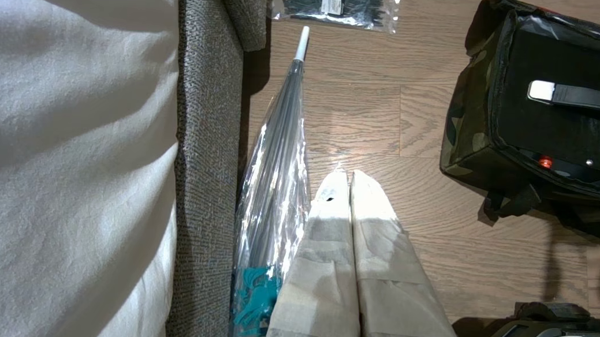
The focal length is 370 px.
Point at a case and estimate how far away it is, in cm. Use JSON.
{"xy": [577, 138], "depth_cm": 49.0}
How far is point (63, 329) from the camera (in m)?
0.176
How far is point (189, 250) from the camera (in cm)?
34.2
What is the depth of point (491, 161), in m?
0.514
